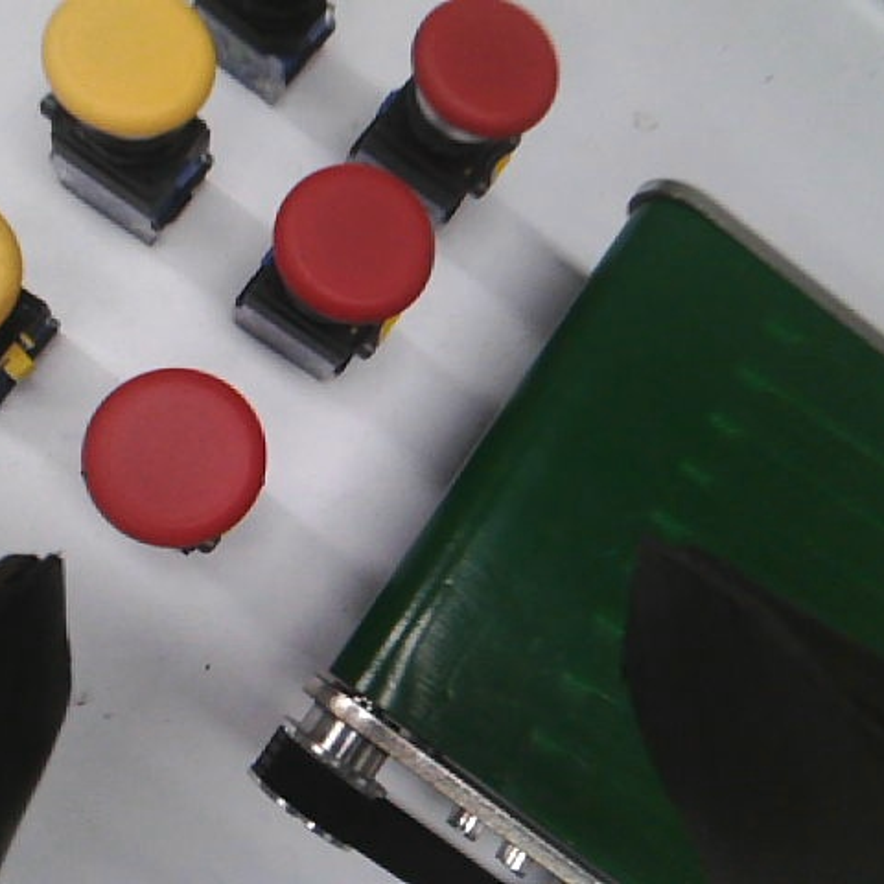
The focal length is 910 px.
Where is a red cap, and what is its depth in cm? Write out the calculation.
Position in the image: (483, 56)
Edges: (413, 69), (557, 69)
Size in pixels = 557 - 413 = 144 px
True size ≈ 3.7 cm
Depth = focal length * true size / size in pixels = 910 * 3.7 / 144 = 23.4 cm
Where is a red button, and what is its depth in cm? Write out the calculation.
Position in the image: (172, 459)
Edges: (83, 458), (264, 458)
Size in pixels = 264 - 83 = 181 px
True size ≈ 3.8 cm
Depth = focal length * true size / size in pixels = 910 * 3.8 / 181 = 19.1 cm
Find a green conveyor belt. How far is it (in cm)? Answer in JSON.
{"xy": [700, 409], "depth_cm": 22.9}
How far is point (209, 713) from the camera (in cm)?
25.7
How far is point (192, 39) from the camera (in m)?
0.209
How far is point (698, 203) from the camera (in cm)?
23.8
